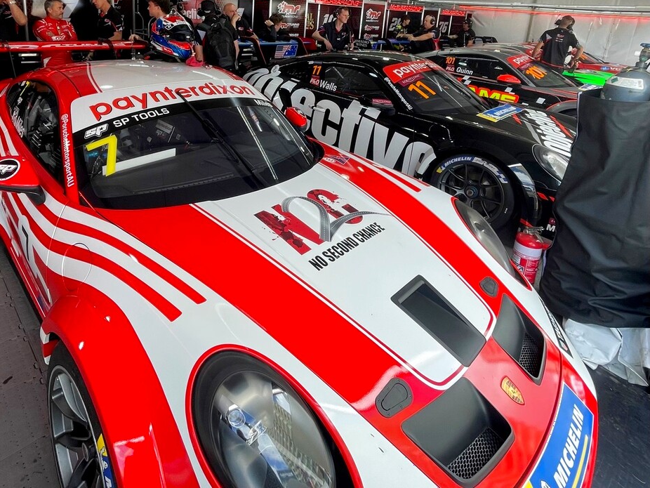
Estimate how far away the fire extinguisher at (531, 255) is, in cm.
263.9
